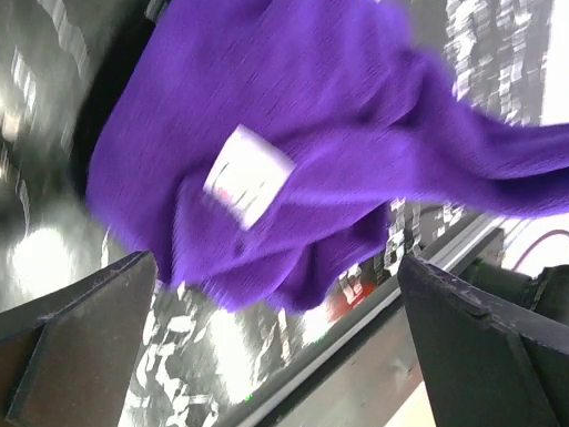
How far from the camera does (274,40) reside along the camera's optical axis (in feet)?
0.582

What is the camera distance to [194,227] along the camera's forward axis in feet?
0.624

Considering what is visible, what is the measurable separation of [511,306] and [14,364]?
100 millimetres

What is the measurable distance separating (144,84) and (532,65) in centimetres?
52.5

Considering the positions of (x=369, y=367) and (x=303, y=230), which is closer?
(x=303, y=230)

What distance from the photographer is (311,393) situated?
333 millimetres

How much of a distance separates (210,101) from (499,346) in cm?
13.3

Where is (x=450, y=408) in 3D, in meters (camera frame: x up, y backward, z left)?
(-0.047, -0.104, -0.040)

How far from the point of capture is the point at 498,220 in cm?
54.5

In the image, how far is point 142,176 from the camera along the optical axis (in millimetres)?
173

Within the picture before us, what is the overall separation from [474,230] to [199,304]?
0.378 m

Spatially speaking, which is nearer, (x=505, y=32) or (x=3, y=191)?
(x=3, y=191)

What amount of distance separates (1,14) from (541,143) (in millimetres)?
239

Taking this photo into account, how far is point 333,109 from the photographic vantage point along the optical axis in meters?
0.209

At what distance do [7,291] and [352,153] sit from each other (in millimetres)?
164

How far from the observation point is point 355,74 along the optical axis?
0.211 metres

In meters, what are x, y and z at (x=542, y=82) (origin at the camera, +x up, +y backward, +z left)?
(0.172, -0.561, -0.339)

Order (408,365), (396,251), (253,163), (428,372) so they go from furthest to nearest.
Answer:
(408,365) → (396,251) → (253,163) → (428,372)

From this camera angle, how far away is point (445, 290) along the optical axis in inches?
4.27

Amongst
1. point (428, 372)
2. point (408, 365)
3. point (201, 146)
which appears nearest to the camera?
point (428, 372)

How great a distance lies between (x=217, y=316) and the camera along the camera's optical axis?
0.249m

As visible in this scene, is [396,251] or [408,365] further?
[408,365]

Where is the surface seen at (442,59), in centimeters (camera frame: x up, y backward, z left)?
(13.1, -36.5, -13.4)
